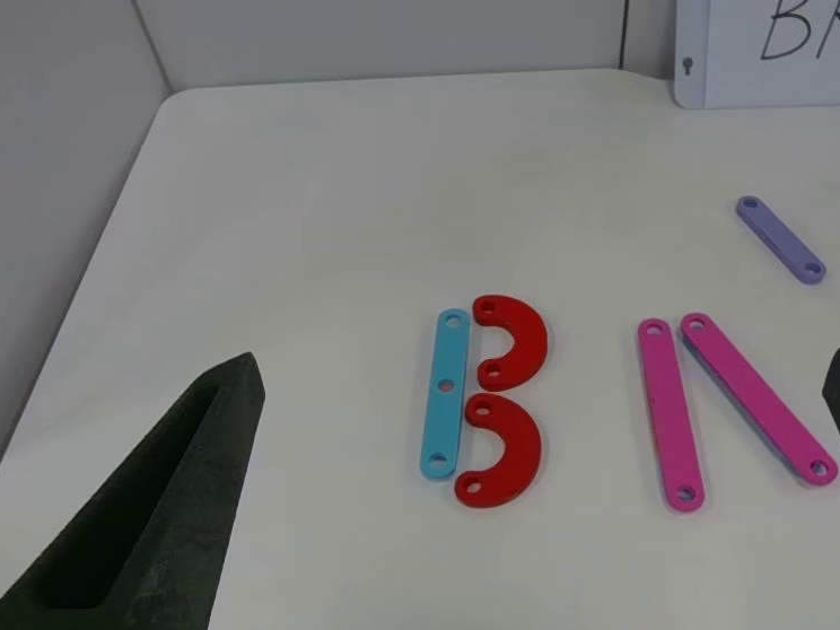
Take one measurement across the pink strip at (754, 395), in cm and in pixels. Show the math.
Physical span ≈ 12.8 cm
Opposite edges: (685, 316), (829, 482)
Apparent span = √((829 − 685)² + (482 − 316)²) = 220 px
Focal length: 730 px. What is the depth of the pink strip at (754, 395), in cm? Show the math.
Depth = focal length × physical span ÷ apparent span = 730 × 12.8 ÷ 220 = 42.5 cm
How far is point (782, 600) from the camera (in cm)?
34.4
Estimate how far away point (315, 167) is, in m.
0.563
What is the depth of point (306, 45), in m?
0.616
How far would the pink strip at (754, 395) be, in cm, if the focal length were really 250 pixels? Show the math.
Depth = focal length × physical span ÷ apparent span = 250 × 12.8 ÷ 220 = 14.5 cm
